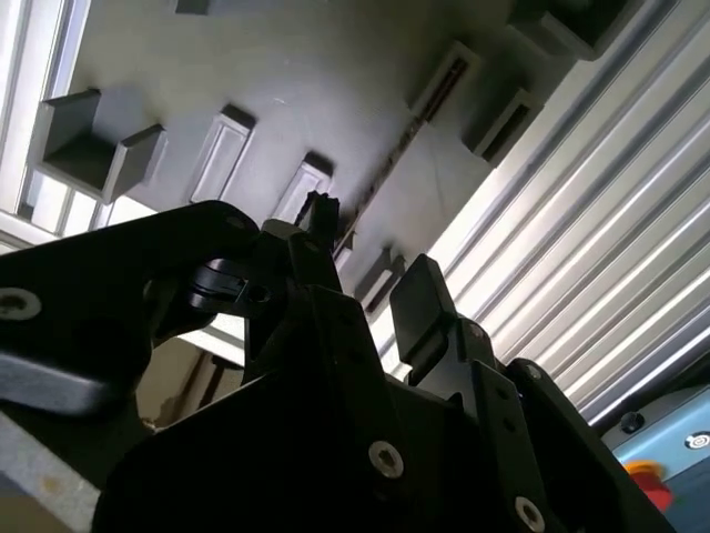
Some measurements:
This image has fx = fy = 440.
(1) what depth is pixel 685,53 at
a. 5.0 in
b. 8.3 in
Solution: b. 8.3 in
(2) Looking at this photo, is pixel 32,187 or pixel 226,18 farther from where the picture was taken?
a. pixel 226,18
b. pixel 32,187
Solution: b. pixel 32,187
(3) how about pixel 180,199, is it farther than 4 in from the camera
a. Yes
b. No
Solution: a. Yes
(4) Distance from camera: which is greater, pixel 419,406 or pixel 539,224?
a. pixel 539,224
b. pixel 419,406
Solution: a. pixel 539,224
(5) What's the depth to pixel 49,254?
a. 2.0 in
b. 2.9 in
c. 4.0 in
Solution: b. 2.9 in
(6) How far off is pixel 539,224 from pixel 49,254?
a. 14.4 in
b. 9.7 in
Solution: b. 9.7 in
